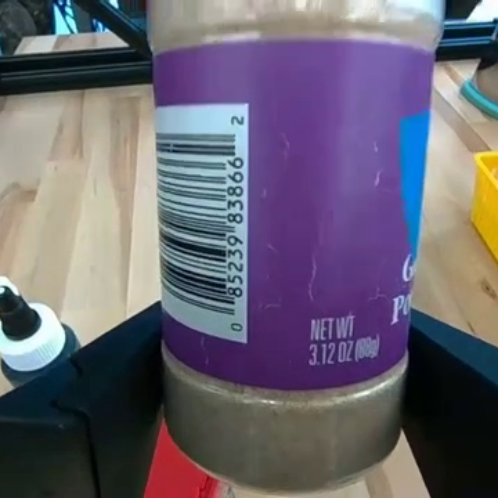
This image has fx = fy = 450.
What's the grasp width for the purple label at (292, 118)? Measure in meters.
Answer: The purple label at (292, 118): about 0.041 m.
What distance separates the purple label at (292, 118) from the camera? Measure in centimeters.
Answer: 5.8 cm or so.
